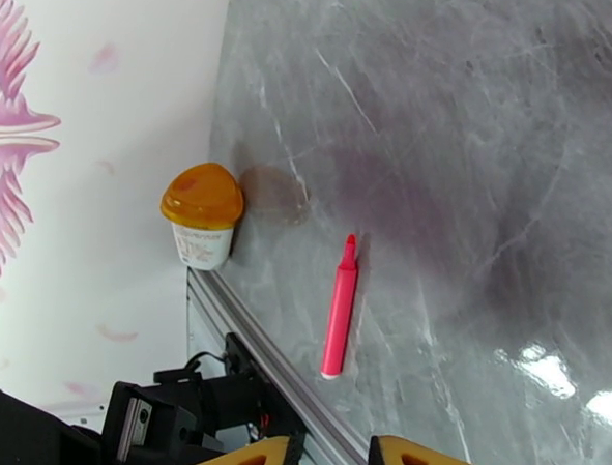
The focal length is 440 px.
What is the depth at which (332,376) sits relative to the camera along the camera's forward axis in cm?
34.8

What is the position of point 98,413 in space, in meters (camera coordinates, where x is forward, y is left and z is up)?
(0.748, 0.421, -0.360)

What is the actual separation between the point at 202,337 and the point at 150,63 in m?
0.44

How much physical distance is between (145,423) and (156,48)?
0.58m

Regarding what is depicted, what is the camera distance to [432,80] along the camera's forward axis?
251 millimetres

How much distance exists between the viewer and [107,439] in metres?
0.14

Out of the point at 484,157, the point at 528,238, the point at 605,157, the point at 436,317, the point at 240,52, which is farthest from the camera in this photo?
the point at 240,52

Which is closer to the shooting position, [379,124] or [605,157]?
[605,157]

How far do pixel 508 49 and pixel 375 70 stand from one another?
0.380 feet

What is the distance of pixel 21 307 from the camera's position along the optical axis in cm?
61.3

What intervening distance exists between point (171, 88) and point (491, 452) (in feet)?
2.03

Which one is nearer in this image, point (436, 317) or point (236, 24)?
point (436, 317)

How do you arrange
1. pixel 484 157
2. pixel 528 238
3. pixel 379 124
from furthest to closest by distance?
pixel 379 124, pixel 484 157, pixel 528 238

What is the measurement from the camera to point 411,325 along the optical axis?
0.28m

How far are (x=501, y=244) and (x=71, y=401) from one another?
819 mm

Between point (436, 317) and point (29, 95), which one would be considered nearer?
point (436, 317)

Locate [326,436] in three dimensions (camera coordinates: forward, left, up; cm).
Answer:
(38.0, -1.7, -19.1)

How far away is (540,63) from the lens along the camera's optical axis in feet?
0.60

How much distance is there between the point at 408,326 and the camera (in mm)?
282

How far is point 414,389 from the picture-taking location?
0.28 meters

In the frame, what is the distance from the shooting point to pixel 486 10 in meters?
0.21

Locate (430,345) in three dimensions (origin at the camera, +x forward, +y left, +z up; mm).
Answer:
(265, -78, -72)

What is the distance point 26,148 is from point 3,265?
195mm
